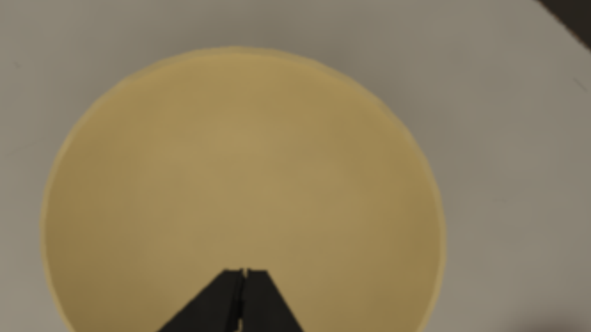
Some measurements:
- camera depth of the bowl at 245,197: 295 mm.
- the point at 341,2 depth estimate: 278 mm.
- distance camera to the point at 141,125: 262 mm.
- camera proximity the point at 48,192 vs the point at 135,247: The point at 48,192.
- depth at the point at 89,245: 267 mm.
